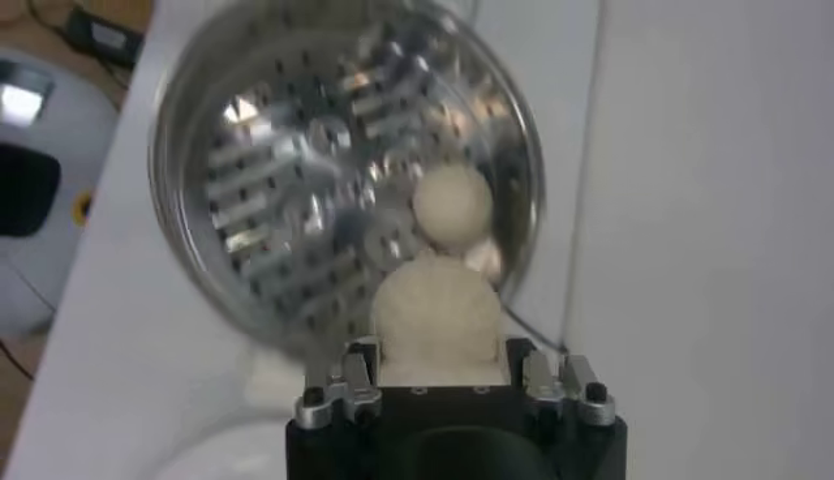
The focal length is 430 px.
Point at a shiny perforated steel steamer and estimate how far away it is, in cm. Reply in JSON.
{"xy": [331, 94], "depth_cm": 38.2}
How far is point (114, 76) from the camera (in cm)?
110.7
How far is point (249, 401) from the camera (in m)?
0.464
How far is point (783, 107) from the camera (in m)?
0.719
